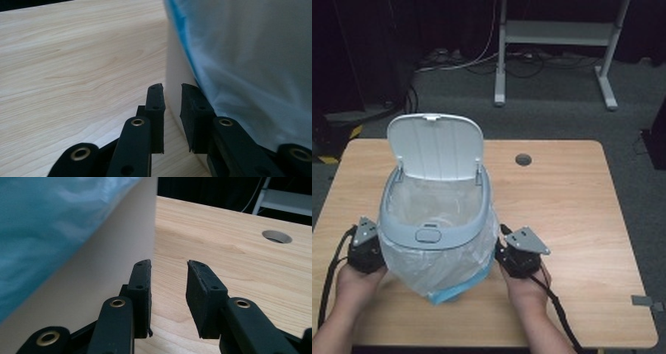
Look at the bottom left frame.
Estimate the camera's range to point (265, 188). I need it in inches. 56.9 in.
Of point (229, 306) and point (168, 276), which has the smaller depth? Point (229, 306).
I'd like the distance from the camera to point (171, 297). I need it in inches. 8.3 in.
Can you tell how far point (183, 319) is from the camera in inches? 7.4 in.
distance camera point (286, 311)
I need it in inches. 7.8 in.
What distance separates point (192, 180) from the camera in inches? 66.4 in.
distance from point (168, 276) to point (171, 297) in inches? 1.5 in.
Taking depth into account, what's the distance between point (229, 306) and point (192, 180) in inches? 72.2 in.
